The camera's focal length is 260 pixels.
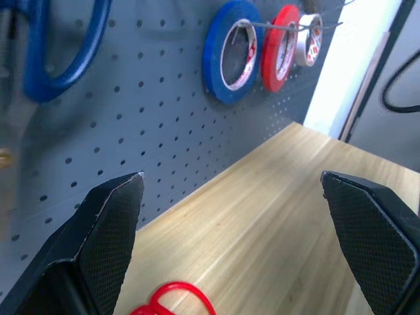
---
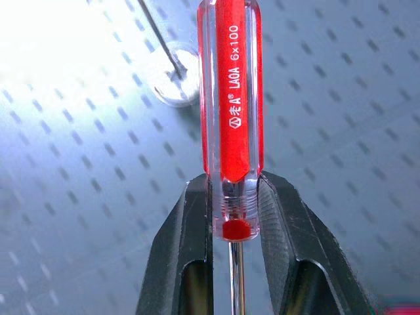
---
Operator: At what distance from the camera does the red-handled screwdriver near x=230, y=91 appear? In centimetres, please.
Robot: 9.4
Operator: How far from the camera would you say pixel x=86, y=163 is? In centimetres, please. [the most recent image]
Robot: 27.5
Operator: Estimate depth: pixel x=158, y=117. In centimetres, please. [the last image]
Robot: 26.9
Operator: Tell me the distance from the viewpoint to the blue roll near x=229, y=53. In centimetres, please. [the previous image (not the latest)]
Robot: 31.1
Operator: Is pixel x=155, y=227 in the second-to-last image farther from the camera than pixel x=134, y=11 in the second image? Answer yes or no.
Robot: Yes
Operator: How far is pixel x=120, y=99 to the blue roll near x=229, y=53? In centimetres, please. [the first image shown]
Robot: 15.3
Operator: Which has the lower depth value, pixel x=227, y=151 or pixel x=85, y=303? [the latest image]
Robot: pixel x=227, y=151
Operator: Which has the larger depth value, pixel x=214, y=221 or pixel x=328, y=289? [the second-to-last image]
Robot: pixel x=214, y=221
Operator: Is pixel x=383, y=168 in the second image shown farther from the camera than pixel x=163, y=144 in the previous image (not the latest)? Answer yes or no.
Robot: No
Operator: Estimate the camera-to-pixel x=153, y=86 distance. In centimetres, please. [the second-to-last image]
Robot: 25.2
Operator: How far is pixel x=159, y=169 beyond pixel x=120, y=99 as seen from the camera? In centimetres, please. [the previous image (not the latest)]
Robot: 10.0
